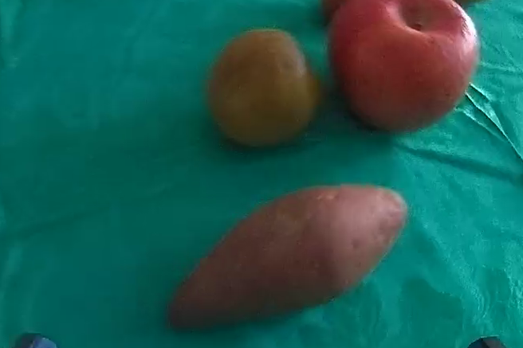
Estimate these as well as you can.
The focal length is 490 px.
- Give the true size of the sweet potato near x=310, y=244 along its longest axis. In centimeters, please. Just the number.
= 7.8
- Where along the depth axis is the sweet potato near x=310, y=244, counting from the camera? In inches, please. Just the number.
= 5.9
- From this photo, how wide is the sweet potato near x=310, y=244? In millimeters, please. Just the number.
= 36
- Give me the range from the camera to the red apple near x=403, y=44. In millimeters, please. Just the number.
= 182
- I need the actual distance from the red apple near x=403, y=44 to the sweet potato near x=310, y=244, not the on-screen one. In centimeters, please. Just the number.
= 9.2
